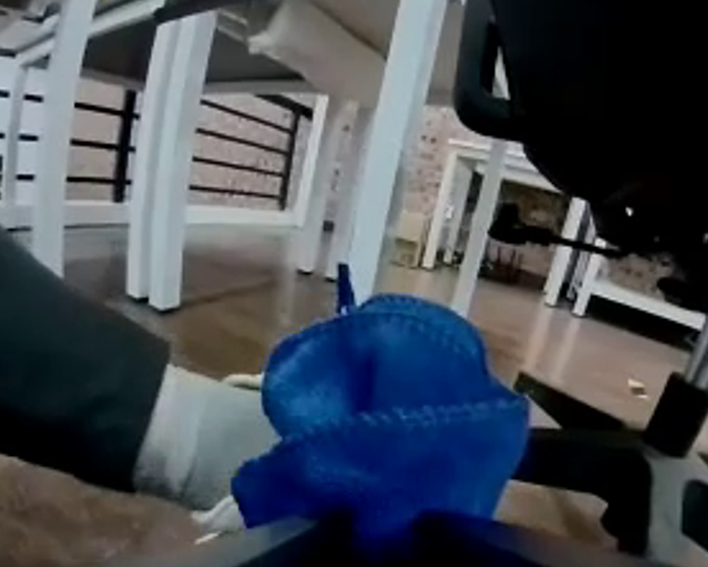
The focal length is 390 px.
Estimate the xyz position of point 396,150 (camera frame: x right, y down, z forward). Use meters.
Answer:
(0.057, -0.187, 0.530)

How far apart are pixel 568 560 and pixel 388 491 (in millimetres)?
51

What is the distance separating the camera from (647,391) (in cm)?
92.8

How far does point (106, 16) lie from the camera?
859mm

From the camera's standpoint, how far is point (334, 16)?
0.781 m

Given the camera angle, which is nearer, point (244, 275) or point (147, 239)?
point (147, 239)

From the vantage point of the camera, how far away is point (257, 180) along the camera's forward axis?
290.5cm

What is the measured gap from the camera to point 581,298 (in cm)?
181.0

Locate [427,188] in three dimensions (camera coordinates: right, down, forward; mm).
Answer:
(532, -707, 2805)

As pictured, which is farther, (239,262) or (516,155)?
(516,155)

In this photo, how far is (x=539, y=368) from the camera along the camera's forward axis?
3.191 feet

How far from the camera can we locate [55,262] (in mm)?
709

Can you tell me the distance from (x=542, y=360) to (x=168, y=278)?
101.7 centimetres

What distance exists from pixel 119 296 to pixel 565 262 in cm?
202.0

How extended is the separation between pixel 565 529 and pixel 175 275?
0.870m

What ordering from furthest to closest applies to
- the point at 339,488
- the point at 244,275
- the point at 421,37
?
1. the point at 244,275
2. the point at 421,37
3. the point at 339,488

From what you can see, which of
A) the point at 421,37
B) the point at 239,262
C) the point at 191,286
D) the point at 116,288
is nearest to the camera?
the point at 421,37

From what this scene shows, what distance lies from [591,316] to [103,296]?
7.185 ft

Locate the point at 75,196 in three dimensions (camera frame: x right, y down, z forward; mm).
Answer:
(-1404, -460, 1745)

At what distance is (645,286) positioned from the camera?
7.059 feet

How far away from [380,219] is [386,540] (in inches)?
19.28

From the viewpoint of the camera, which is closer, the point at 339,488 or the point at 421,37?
the point at 339,488

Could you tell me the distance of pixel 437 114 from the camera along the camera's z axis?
2.728m
